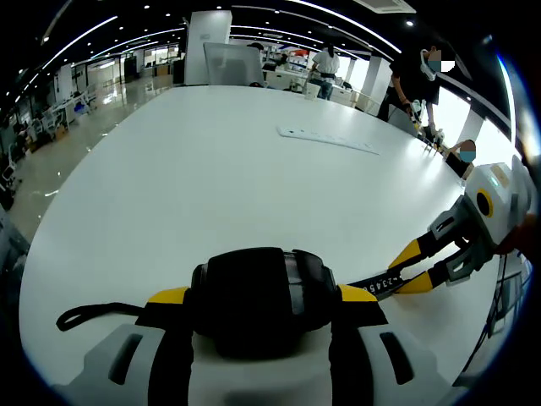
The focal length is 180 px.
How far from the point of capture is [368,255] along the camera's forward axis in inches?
7.37

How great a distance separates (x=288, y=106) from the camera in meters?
0.568

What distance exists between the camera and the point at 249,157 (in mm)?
285

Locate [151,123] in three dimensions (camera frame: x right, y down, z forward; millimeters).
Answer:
(-291, -208, 350)

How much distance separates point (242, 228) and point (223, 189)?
6.6cm

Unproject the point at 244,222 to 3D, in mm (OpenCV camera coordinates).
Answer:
(-24, 19, 195)

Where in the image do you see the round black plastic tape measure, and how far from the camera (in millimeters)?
[262, 292], 68 millimeters

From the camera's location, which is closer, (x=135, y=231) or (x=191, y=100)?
(x=135, y=231)

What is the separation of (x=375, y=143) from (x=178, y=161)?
0.578 meters

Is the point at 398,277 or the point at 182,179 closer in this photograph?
the point at 398,277

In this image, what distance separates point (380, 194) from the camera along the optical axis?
283 mm

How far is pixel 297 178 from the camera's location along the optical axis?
0.266 m

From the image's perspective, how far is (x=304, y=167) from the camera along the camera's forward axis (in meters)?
0.293

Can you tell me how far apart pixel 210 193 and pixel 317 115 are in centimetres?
51.5

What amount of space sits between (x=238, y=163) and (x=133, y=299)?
0.232m

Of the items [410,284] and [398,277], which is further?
[398,277]

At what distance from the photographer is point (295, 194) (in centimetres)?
24.0

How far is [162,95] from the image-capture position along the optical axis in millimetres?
575
